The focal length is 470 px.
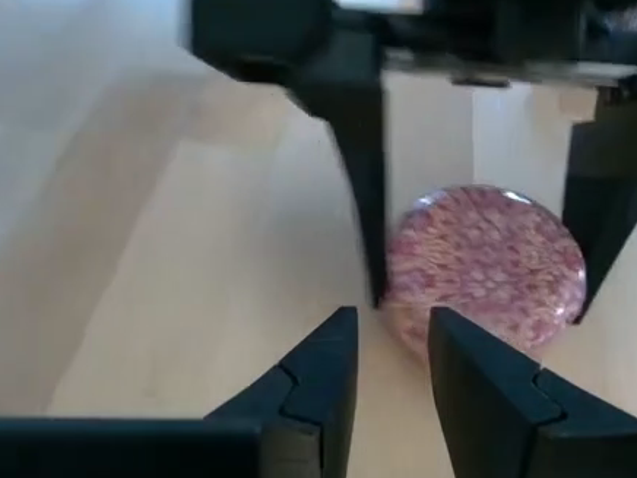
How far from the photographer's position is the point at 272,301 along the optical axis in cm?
17.9

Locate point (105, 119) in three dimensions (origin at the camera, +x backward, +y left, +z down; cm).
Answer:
(-23.3, 10.2, -5.7)

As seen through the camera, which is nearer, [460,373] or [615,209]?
[460,373]

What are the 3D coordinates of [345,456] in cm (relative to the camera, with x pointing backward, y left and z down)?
(-8.2, -0.5, 3.8)

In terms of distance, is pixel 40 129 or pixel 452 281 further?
pixel 40 129

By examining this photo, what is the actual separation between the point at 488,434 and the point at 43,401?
0.15 metres

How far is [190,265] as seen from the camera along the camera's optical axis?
0.19 m

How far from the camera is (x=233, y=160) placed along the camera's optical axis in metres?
0.22

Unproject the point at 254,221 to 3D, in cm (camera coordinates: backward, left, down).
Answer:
(-19.9, 2.6, -0.7)

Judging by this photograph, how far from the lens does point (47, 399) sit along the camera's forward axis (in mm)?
159

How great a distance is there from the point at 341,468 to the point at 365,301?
0.338 feet

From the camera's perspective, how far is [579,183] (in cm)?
16.8

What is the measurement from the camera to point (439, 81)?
0.25 meters

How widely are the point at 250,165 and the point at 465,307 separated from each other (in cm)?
12.0

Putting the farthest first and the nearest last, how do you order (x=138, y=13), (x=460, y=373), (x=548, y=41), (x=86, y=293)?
(x=138, y=13), (x=86, y=293), (x=548, y=41), (x=460, y=373)

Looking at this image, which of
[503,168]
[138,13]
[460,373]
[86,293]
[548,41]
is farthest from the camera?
[138,13]

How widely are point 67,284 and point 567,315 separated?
0.575ft

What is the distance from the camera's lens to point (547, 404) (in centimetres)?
6.0

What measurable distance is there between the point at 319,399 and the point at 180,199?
158mm

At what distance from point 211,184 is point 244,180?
1.5cm

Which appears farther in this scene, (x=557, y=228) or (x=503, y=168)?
(x=503, y=168)

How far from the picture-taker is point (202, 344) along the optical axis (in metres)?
0.17

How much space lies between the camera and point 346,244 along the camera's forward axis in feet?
0.63
